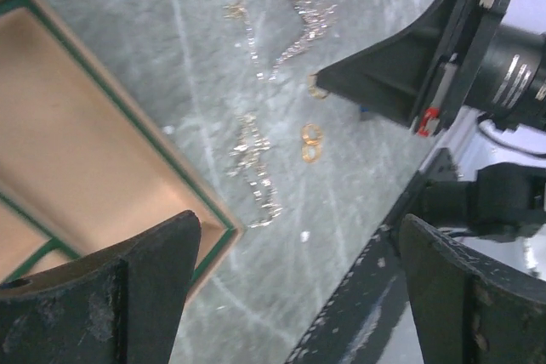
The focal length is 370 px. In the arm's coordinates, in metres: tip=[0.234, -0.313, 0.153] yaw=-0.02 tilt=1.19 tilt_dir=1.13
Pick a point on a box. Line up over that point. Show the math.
Box: at (71, 173)
Going straight down, the gripper lands at: (153, 217)
Error right in the picture ≈ -0.059 m
Error up in the picture ≈ 0.021 m
Picture right, in the arm's axes = (cos(yaw), sin(yaw)) = (cos(-0.02), sin(-0.02)) = (1.000, -0.020)
Picture up, in the arm's axes = (-sin(yaw), cos(yaw)) = (0.020, 1.000)
Move = error right * picture right + error up * picture up = -0.059 * (1.000, -0.020) + 0.021 * (0.020, 1.000) = (-0.059, 0.022) m
New position = tip + move = (0.234, -0.313) + (-0.059, 0.022) = (0.175, -0.291) m
Distance to move = sqrt((-0.059)^2 + 0.022^2) = 0.063 m
Lined up already (within 0.02 m)? 0.063 >= 0.02, so no
